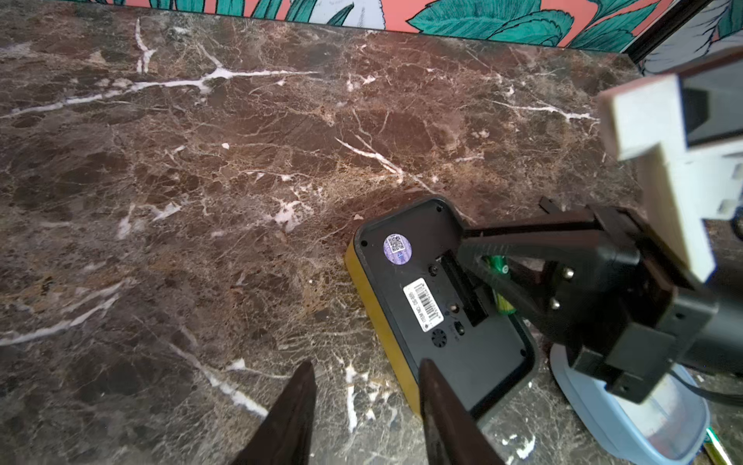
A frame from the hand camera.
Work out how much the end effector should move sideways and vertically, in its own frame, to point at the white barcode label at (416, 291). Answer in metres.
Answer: It's 0.038 m to the right and 0.040 m down in the gripper's frame.
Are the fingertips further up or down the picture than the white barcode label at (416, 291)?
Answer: The fingertips are further down in the picture.
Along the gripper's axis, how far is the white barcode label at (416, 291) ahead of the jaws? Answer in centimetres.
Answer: 9.0 cm in the pointing direction.
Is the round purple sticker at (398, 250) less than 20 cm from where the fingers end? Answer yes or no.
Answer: yes
